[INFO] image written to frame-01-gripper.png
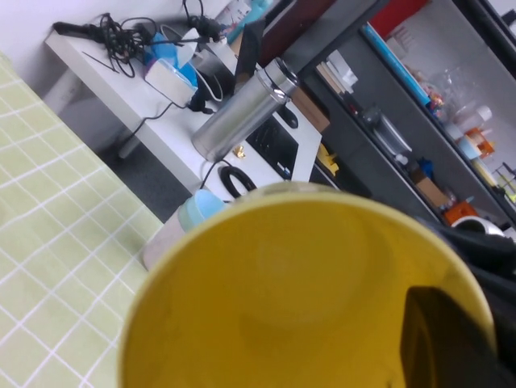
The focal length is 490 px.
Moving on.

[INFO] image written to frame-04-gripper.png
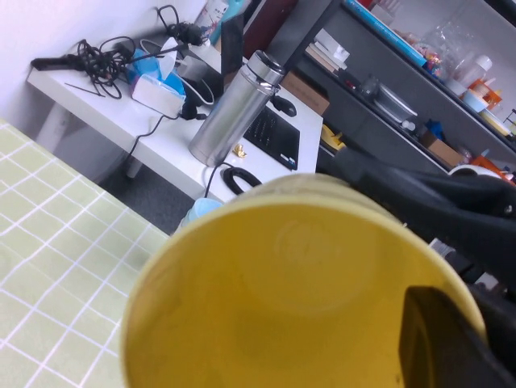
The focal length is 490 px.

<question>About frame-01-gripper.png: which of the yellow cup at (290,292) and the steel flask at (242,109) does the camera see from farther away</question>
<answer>The steel flask.</answer>
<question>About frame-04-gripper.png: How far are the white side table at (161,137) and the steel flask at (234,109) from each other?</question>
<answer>0.15 m.</answer>
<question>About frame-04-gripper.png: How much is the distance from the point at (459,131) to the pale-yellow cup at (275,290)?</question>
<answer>2.67 m.</answer>
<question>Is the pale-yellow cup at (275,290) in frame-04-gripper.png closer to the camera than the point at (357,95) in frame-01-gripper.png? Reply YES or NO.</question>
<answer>YES.</answer>
